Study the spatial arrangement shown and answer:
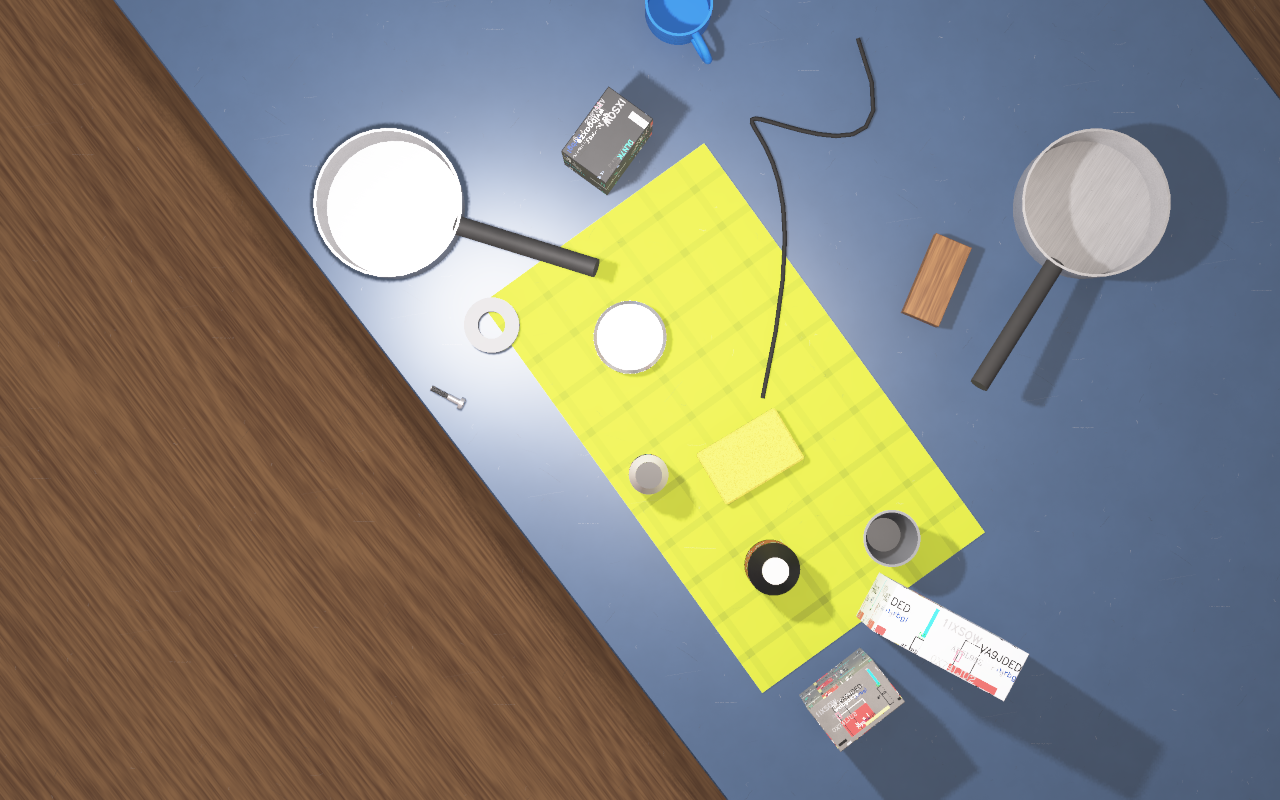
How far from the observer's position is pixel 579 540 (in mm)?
3220

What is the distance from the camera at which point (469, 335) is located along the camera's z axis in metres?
3.200

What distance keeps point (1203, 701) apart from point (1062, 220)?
58.9 centimetres

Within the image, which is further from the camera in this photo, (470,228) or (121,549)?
(121,549)

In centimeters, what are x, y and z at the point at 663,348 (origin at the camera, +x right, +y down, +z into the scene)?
(2.7, -6.0, 318.7)

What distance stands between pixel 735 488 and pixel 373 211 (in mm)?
535

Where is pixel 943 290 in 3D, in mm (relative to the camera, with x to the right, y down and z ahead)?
(354, -128, 3190)

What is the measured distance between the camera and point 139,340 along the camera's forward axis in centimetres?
395.1

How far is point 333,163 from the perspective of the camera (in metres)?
3.159

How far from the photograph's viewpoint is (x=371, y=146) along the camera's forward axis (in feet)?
10.560

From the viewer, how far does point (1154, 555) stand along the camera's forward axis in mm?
3222

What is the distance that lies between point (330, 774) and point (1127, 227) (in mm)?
1456

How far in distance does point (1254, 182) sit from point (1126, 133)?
16.1 centimetres

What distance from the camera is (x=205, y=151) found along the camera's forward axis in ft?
12.971

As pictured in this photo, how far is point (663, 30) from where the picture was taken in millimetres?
3148

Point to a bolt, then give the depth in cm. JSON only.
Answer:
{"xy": [449, 397], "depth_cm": 320.9}

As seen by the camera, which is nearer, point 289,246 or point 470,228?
point 470,228
